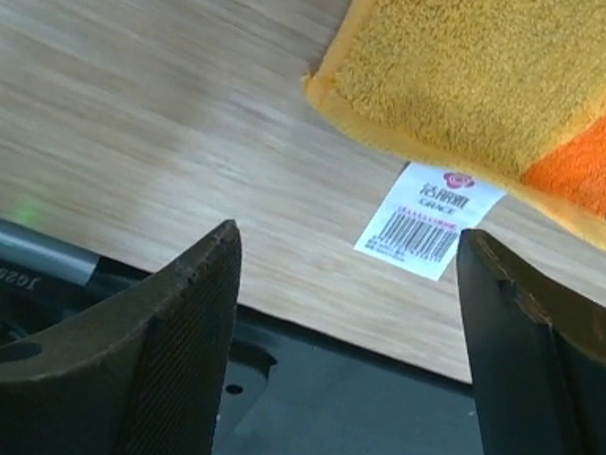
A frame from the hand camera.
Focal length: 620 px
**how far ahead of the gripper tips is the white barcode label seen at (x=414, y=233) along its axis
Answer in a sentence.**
In the gripper's forward direction, the gap from the tips to the white barcode label seen at (x=414, y=233) measures 1 in.

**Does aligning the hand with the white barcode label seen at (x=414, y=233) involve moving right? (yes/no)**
yes

